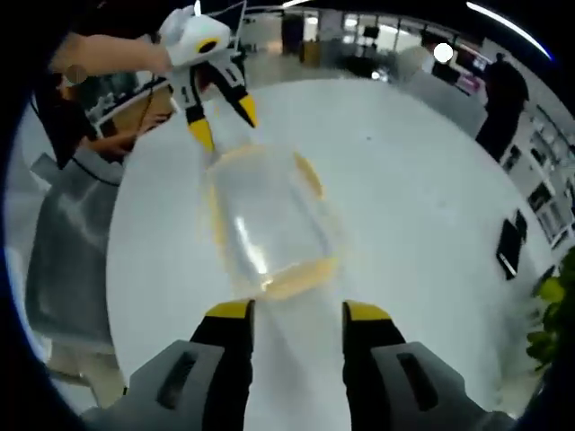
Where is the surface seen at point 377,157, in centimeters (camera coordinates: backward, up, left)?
(-33.7, 11.9, -16.1)

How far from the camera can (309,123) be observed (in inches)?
16.06

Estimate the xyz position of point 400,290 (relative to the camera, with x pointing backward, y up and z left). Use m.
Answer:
(-0.197, -0.088, -0.128)

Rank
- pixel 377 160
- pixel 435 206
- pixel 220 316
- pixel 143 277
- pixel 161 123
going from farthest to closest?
pixel 161 123 > pixel 377 160 > pixel 435 206 > pixel 143 277 > pixel 220 316

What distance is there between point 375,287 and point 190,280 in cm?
22.7

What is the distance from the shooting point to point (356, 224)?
251 mm

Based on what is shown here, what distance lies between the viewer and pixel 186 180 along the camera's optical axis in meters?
0.31

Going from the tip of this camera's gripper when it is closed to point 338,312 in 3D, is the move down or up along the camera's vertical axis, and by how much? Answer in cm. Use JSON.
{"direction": "down", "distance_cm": 4.7}

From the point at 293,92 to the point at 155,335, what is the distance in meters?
0.71

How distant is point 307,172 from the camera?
307mm

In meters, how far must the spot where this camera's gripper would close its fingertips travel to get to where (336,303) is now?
0.08

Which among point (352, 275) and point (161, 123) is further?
point (161, 123)

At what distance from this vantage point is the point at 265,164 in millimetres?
321

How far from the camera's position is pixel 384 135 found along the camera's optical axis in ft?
1.28

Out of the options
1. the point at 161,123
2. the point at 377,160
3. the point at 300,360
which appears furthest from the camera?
the point at 161,123

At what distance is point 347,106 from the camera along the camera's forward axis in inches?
18.98

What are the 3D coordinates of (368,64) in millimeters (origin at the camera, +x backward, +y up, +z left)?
(-3228, 3730, -1770)

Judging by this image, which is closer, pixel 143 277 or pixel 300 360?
pixel 300 360

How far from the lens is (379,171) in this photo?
312 millimetres

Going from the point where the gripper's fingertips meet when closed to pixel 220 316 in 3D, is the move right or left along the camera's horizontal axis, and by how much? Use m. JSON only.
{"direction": "left", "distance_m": 0.048}

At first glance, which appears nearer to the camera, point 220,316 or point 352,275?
point 220,316

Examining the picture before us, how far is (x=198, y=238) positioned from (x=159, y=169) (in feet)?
0.77

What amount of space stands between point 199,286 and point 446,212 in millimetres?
402

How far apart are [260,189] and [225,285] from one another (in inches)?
5.94

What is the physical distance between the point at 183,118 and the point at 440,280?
0.75m

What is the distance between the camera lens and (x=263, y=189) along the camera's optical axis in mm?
288

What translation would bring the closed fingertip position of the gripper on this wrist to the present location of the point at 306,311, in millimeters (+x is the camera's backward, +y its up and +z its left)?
(-62, -45, -1)
